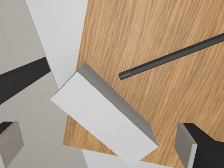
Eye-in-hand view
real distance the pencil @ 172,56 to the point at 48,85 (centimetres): 108.8
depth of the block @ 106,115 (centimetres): 15.4
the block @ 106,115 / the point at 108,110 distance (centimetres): 0.6
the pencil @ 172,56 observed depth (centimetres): 16.9
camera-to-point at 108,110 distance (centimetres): 15.2
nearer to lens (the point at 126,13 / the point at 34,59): point at 126,13
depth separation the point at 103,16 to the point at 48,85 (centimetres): 96.1
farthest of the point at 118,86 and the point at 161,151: point at 161,151
